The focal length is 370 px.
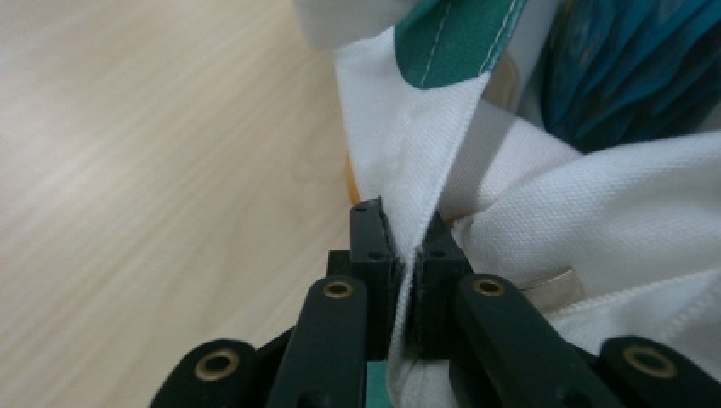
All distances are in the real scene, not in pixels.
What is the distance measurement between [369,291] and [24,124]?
9.09 inches

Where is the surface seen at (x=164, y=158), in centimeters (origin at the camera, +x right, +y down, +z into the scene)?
(-9.9, -2.3, 18.4)

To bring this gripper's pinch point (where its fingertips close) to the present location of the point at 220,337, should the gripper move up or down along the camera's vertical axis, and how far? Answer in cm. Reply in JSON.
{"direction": "down", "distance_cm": 4.3}

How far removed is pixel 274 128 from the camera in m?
0.191

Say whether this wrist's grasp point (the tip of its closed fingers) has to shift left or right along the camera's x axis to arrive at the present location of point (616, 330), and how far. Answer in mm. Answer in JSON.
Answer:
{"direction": "right", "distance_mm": 58}

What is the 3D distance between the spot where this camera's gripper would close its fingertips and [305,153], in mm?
83

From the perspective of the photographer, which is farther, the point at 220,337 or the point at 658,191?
the point at 220,337

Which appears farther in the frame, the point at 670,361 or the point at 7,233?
the point at 7,233

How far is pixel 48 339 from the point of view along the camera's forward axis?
0.461 feet

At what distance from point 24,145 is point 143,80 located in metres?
0.069

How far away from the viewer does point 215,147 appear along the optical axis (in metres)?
0.187

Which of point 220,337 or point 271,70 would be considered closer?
point 220,337

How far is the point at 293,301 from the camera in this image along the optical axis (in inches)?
5.64

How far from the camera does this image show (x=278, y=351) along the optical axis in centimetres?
6.6

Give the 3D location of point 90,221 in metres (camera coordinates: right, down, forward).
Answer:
(-0.123, 0.008, 0.167)

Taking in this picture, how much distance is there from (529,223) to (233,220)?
0.399 ft

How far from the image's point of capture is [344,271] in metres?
0.087

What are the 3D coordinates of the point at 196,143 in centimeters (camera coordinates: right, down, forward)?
(-8.4, -3.1, 18.9)

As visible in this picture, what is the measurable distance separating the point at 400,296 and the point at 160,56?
0.224 m

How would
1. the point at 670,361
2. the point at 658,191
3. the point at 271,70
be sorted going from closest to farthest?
the point at 670,361 → the point at 658,191 → the point at 271,70

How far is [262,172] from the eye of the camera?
6.96 inches

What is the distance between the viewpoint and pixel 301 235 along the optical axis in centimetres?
15.8

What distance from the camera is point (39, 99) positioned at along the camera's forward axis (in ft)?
0.693

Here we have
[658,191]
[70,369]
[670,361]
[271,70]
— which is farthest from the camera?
[271,70]

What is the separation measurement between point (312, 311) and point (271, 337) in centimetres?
8.1

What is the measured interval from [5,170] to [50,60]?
0.088m

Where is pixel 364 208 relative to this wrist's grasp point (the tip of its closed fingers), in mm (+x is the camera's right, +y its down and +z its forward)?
(-8, -6, -3)
